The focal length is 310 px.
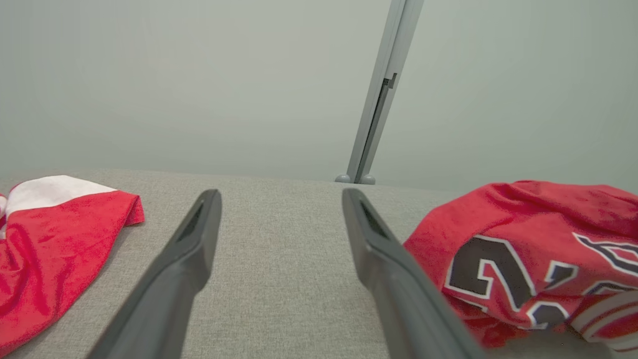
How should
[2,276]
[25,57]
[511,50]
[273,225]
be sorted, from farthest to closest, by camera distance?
[511,50] > [25,57] > [273,225] > [2,276]

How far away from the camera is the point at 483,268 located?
220mm

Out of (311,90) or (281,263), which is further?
(311,90)

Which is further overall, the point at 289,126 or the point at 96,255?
the point at 289,126

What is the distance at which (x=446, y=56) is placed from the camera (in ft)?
2.328

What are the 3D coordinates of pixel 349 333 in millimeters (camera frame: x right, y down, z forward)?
(24, 122, 249)

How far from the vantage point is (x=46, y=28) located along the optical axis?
507mm

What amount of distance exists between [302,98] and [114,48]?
39.0 cm

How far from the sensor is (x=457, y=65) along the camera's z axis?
0.724m

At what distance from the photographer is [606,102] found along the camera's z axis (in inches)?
32.80

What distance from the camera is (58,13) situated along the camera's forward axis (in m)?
0.501

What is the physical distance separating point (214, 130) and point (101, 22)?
0.958 feet

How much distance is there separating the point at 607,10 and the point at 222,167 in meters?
0.951

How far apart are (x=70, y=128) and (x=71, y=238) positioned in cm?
50.5

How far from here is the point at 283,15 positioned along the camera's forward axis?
23.33 inches

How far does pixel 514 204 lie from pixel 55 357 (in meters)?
0.338

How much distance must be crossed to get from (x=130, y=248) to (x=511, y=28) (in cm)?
83.9

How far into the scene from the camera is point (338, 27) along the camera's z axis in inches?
24.70

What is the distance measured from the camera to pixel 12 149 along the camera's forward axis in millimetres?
598

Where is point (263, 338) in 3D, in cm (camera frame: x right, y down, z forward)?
(-4.2, 12.0, 22.9)

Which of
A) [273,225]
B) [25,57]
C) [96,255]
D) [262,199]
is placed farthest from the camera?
[25,57]

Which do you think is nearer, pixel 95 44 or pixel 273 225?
pixel 273 225

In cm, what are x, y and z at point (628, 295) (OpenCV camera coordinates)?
(20.4, 7.7, 21.2)
